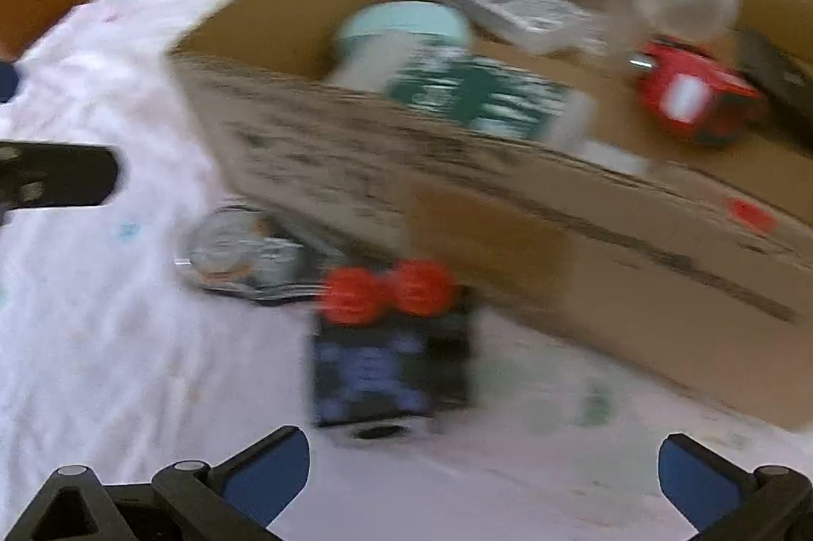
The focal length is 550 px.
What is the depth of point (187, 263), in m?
0.190
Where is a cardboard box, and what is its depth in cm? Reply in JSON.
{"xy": [664, 271], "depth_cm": 13.1}
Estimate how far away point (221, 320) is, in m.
0.186
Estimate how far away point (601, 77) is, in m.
0.230
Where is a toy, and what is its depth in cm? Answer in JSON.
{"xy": [392, 343], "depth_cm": 15.4}
